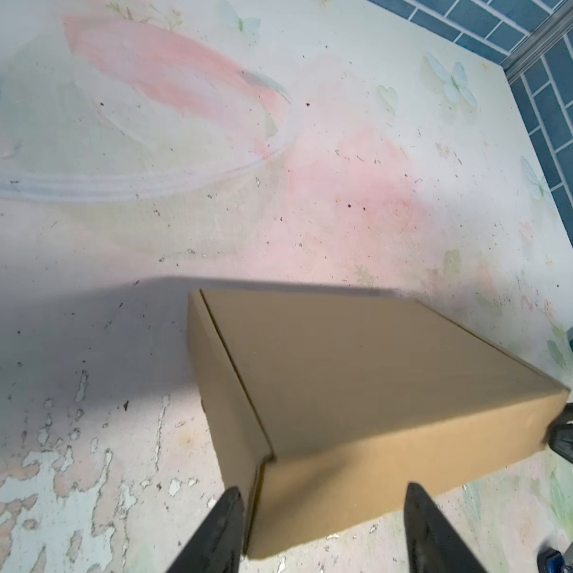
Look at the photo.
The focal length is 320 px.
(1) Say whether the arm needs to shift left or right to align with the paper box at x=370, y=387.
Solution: right
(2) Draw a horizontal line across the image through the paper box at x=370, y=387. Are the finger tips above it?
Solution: no
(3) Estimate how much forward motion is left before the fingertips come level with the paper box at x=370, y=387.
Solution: approximately 0.060 metres
